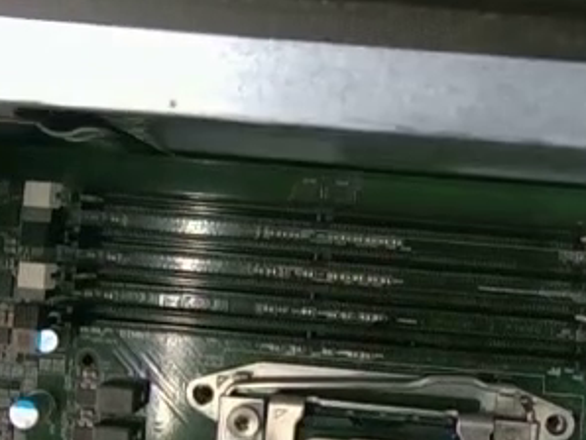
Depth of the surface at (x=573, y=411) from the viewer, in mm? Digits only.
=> 199
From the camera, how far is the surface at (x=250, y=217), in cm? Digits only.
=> 21.0
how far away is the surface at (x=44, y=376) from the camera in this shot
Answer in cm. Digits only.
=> 21.8
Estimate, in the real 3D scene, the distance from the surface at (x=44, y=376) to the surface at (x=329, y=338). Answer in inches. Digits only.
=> 3.0
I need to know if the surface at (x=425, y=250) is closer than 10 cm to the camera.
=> No.
